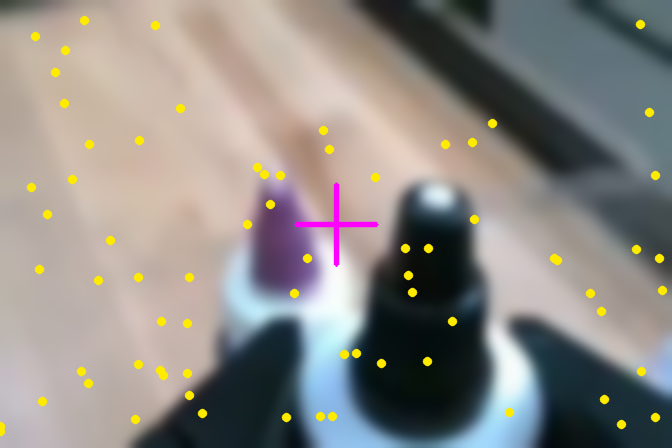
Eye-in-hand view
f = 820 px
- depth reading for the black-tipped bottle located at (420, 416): 82mm
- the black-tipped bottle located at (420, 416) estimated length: 26mm
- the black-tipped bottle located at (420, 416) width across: 12mm
